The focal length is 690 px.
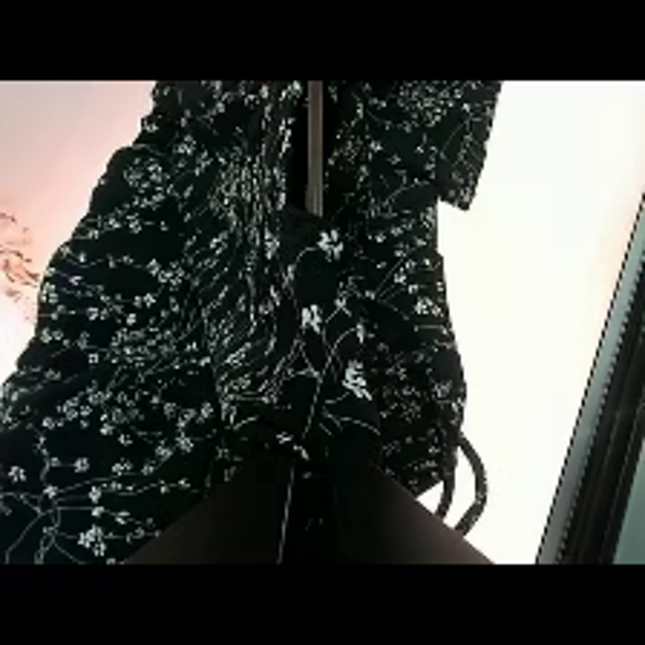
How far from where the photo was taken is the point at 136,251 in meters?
0.416

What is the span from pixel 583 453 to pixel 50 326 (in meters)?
0.335

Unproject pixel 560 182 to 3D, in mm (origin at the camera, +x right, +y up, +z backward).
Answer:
(198, 116, -530)

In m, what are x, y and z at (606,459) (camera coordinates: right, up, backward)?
(0.193, -0.080, -0.438)

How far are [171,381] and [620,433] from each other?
0.288 meters

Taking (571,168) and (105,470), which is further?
(571,168)

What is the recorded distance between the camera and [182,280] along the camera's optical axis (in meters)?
0.421

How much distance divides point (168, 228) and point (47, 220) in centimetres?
13.4

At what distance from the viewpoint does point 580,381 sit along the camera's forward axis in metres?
0.456

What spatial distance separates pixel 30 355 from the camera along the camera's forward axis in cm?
40.5

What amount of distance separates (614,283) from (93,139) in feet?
1.334

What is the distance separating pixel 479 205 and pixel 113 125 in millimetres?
293

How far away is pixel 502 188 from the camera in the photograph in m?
0.527

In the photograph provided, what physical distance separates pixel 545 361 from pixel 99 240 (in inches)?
11.71

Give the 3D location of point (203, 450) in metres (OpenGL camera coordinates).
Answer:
(-0.058, -0.069, -0.407)

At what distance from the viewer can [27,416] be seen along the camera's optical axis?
0.389m

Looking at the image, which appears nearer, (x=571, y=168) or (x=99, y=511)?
(x=99, y=511)

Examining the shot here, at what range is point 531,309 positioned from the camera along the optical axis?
48.0 centimetres

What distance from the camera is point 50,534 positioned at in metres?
0.369

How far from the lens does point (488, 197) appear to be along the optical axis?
1.715 feet
